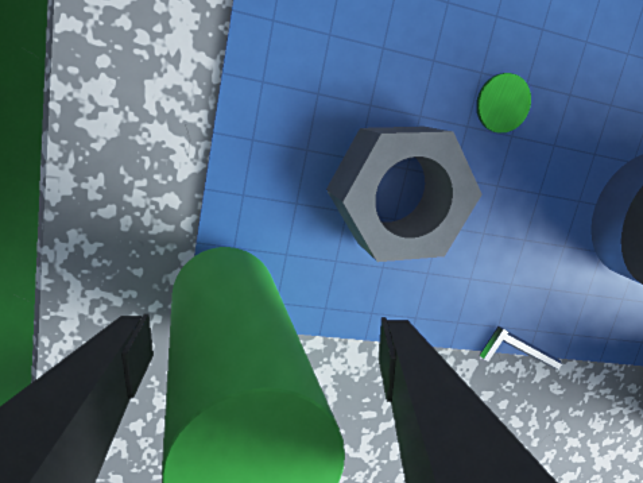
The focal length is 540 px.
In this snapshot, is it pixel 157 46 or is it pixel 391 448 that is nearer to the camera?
pixel 157 46

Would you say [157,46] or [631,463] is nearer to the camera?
[157,46]

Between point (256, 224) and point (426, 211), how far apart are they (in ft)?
0.183

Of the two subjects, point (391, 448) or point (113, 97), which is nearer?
point (113, 97)

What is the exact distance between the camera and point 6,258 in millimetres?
870

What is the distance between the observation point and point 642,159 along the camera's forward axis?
0.645 feet

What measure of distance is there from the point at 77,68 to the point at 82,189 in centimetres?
3.5

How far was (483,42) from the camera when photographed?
6.87 inches

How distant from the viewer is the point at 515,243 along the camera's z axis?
19.8 cm

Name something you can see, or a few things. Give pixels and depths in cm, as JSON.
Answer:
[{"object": "coin", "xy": [503, 103], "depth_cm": 18.0}, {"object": "hex key", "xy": [519, 346], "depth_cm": 20.7}, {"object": "cylinder", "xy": [243, 394], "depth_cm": 9.2}, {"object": "nut", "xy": [434, 205], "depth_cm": 17.4}]

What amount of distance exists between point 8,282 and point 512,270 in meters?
0.900

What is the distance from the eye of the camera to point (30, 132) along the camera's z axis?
82.8 cm

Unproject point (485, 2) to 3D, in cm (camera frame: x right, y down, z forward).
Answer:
(5.2, -7.5, 17.1)

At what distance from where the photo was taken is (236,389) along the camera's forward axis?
3.65 inches

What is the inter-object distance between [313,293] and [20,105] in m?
0.809

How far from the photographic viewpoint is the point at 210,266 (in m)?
0.156

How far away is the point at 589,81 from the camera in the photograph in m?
0.187

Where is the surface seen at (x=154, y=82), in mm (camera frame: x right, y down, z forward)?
(-49, -46, 157)
